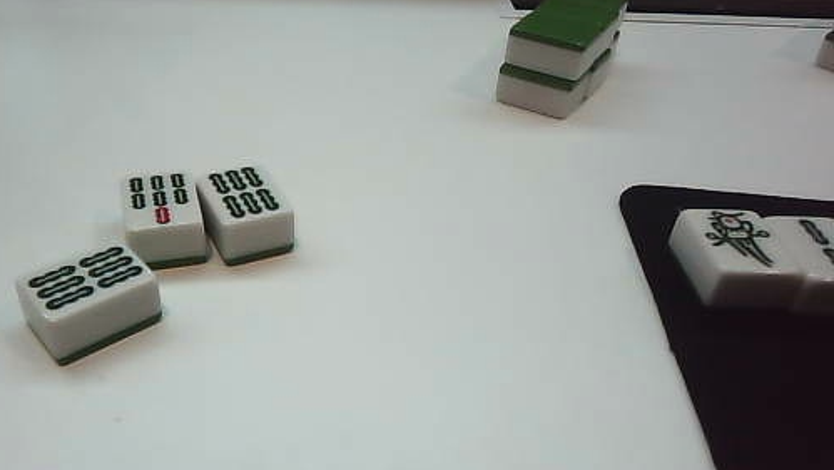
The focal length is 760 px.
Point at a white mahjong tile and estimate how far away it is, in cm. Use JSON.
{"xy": [89, 300], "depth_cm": 27.7}
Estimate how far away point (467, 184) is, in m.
0.39
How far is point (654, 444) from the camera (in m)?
0.26
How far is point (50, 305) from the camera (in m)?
0.28
